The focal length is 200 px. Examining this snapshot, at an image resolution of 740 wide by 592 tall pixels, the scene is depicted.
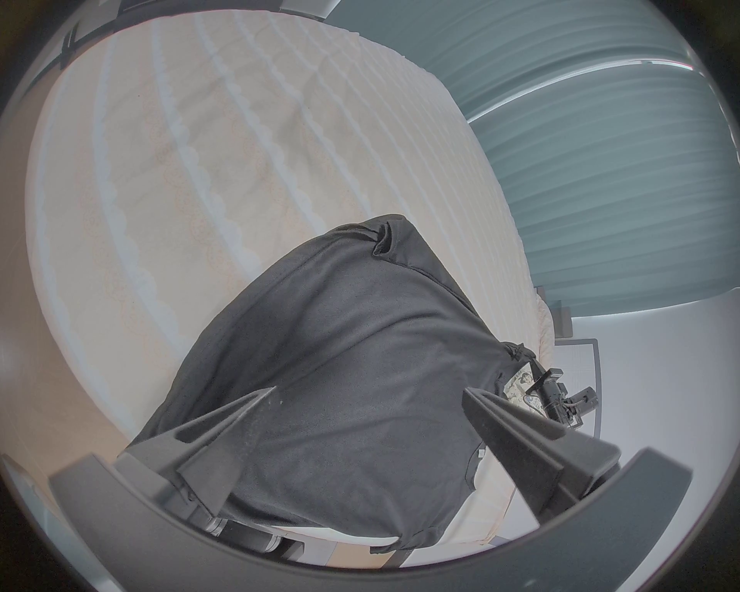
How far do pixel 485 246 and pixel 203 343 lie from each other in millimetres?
616

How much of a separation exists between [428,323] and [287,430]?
21.4cm

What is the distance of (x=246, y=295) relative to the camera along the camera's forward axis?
0.457 feet

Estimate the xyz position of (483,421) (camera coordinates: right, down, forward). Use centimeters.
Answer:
(4.8, 5.2, 6.8)

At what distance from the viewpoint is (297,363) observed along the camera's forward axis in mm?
158

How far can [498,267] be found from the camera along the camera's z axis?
22.42 inches

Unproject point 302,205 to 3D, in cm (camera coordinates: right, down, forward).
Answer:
(-6.5, -8.9, 18.1)

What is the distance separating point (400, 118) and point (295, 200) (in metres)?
0.35

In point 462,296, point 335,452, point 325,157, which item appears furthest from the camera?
point 462,296

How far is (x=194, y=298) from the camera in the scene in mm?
117

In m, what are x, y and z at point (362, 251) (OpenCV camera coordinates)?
(-0.008, -0.049, 0.217)

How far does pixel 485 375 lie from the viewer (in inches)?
15.54

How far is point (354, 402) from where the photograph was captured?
0.19 metres

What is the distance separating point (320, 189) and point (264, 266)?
0.342ft

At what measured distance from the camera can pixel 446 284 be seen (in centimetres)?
31.1

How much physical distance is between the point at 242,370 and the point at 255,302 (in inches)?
2.10

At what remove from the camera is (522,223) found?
1208 millimetres

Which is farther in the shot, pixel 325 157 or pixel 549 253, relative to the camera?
pixel 549 253

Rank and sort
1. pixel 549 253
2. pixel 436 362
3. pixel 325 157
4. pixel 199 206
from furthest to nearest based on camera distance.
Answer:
pixel 549 253
pixel 436 362
pixel 325 157
pixel 199 206

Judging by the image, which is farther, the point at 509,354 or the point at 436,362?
the point at 509,354

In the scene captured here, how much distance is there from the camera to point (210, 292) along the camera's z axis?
4.91 inches

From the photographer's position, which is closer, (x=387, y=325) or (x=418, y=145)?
(x=387, y=325)

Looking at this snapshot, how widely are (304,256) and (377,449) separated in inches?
8.77
